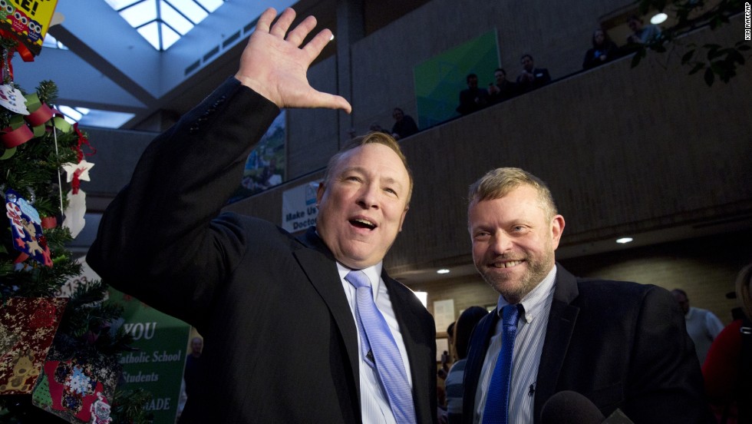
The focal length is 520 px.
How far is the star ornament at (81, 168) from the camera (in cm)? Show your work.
Edges: (61, 165), (94, 165)
Actual size ≈ 12.6 cm
Apparent size = 94 - 61 = 33 px
Depth = focal length · actual size / apparent size = 520 · 12.6 / 33 = 198.5 cm
